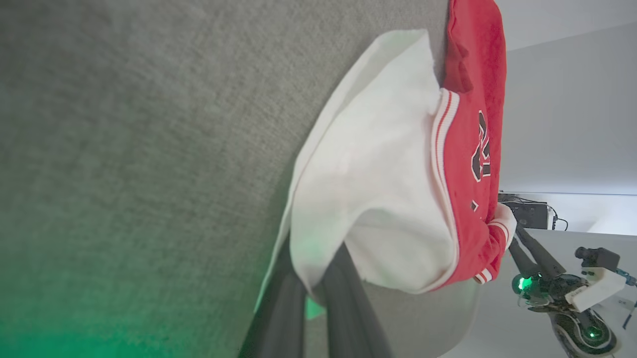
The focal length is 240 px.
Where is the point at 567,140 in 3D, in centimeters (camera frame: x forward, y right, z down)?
(79.8, 86.7, -10.8)

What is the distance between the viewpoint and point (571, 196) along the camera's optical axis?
1.088 metres

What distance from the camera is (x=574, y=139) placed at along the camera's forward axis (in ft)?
2.557

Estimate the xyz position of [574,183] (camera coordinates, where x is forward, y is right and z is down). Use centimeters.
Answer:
(100.0, 112.0, 5.0)

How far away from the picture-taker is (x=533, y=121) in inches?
30.30

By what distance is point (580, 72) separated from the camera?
0.567 meters

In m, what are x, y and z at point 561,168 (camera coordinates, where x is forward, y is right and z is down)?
(0.941, 0.994, -0.014)

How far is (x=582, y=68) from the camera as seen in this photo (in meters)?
0.554

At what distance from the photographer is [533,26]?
0.505 m

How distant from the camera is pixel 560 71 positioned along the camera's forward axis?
58.3 cm

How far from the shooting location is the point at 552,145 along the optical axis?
0.844 metres

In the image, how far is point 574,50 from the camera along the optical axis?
524mm
